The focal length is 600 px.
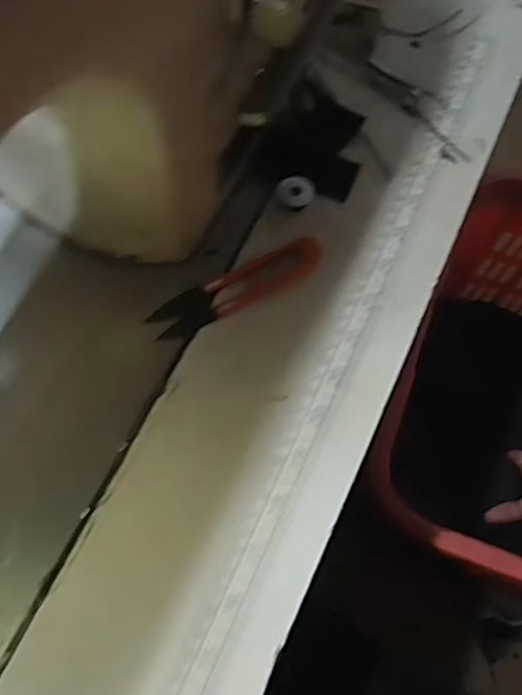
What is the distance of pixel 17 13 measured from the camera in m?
0.148

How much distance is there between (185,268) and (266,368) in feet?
0.244

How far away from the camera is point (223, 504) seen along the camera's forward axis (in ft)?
0.961

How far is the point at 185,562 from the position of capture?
28.1 cm

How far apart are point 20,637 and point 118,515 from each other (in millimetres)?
67

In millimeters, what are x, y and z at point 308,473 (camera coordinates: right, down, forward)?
(24, 65, 303)

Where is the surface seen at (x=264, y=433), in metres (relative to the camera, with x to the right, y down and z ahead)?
(0.002, 0.045, 0.308)

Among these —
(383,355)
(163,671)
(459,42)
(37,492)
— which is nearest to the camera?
(163,671)

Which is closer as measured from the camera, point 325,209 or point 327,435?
point 327,435

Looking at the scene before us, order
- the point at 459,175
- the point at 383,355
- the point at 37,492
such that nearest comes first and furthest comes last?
the point at 37,492, the point at 383,355, the point at 459,175

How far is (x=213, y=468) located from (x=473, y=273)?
2.045ft

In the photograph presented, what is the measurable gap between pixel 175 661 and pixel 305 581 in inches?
2.70

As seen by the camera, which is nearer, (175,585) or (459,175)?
(175,585)

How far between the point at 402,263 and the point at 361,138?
0.088 meters

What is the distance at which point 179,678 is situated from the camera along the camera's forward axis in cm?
26.3

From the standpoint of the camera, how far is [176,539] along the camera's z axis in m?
0.285

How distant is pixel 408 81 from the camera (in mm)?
406

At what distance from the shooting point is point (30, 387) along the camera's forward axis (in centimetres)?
30.8

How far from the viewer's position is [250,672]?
267 millimetres

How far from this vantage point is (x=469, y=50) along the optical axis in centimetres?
42.0

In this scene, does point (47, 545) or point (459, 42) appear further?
point (459, 42)

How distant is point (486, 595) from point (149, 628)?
81.0 centimetres

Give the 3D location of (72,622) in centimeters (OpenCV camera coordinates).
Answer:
(-8.5, 12.4, 26.7)
